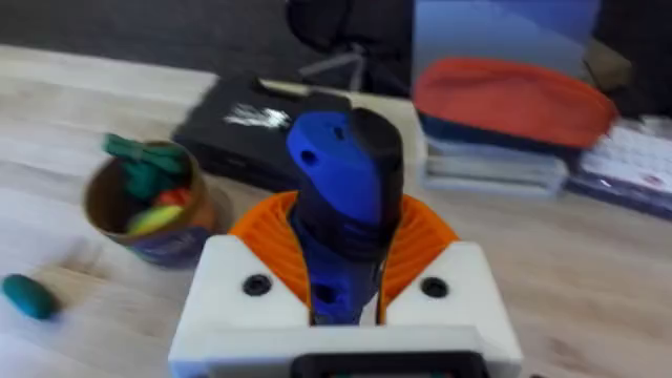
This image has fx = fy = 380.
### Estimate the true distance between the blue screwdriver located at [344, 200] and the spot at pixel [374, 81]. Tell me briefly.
Around 176.6 centimeters.

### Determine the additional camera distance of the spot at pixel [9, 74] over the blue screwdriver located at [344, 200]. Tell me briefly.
Around 60.3 centimeters, I think.

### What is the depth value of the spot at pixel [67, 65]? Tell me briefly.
Close to 76.8 centimeters.

